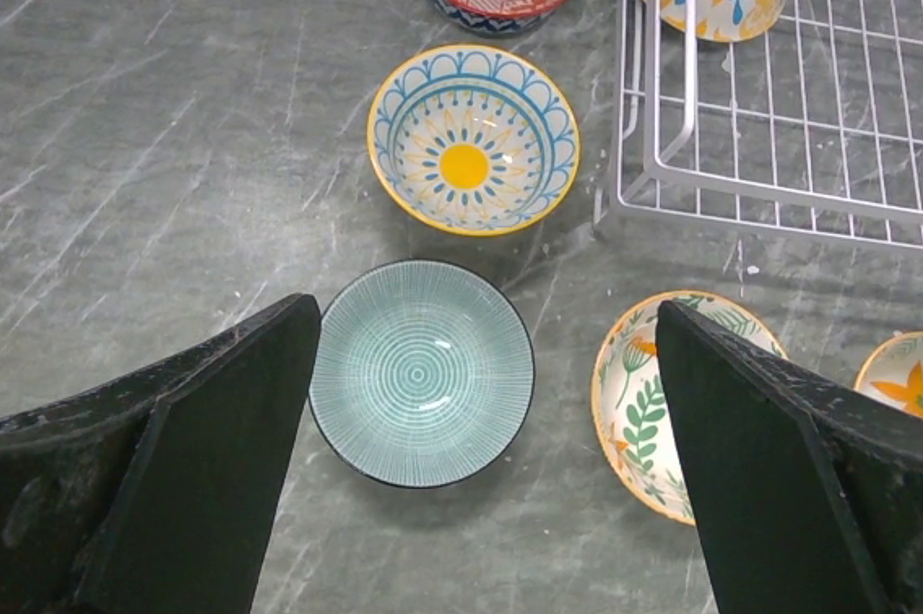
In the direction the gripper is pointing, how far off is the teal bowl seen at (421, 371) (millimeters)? 89 millimeters
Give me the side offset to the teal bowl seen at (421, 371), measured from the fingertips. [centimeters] 4.2 centimeters left
